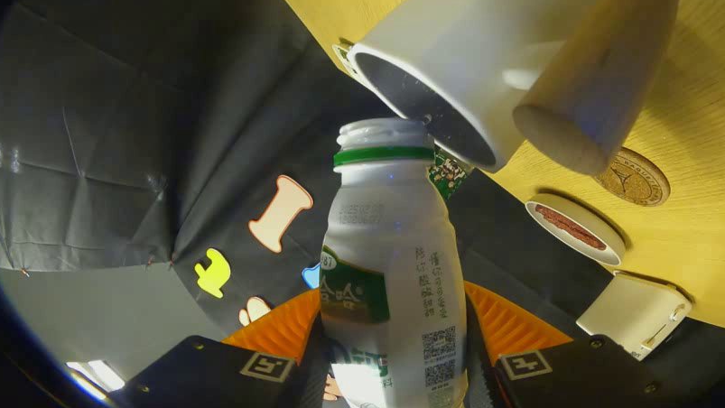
Question: how far is it the white plastic bottle at [394, 283] to the spot at pixel [292, 353]
Answer: 1.7 inches.

Question: need distance the round brown coaster at [634, 178] to the spot at pixel [336, 309]
Answer: 10.4 inches.

Question: is the white plastic bottle at [394, 283] nearer to camera compared to the round brown coaster at [634, 178]
Write 1 for yes and 0 for no.
Answer: 1

Question: Distance of the spot at pixel [350, 204] from the lens?
Answer: 4.1 inches.

Question: Range to the spot at pixel [227, 97]?
Answer: 34.8 inches.

Question: Checking: how far is the spot at pixel [197, 310] from the spot at pixel [394, 308]?
Answer: 62.4 inches.

Question: how much further back is the spot at pixel [197, 310] compared to the spot at pixel [292, 225]
Answer: 10.5 inches.

Question: Checking: how far is the spot at pixel [350, 204] from the spot at pixel [227, 97]?
Answer: 39.3 inches.

